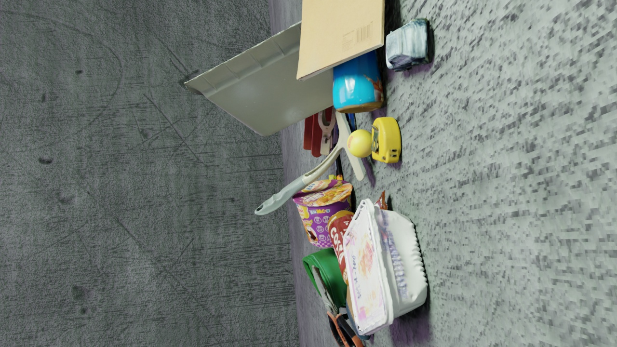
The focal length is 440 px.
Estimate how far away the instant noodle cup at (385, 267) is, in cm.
53.6
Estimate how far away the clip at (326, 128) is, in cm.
87.9
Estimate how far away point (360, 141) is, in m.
0.608
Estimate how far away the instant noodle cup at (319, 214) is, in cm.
81.9
